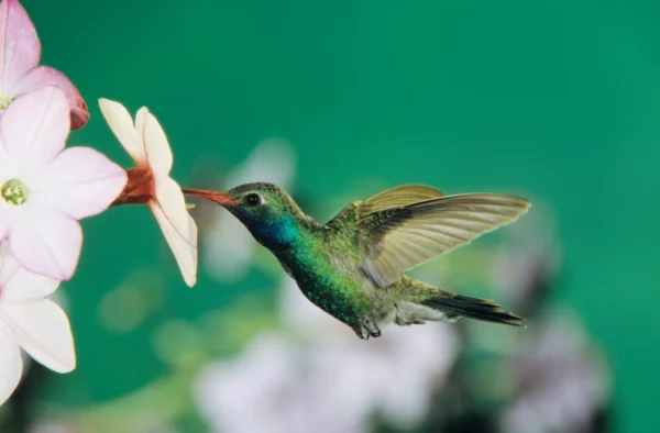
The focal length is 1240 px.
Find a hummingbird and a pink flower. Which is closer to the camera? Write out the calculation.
Hummingbird: at (375, 248), depth: about 34.9 cm
Pink flower: at (154, 182), depth: about 29.4 cm
Depths: 29.4 < 34.9
Answer: pink flower
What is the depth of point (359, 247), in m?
0.35
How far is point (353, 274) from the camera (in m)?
0.34
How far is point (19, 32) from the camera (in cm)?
29.6
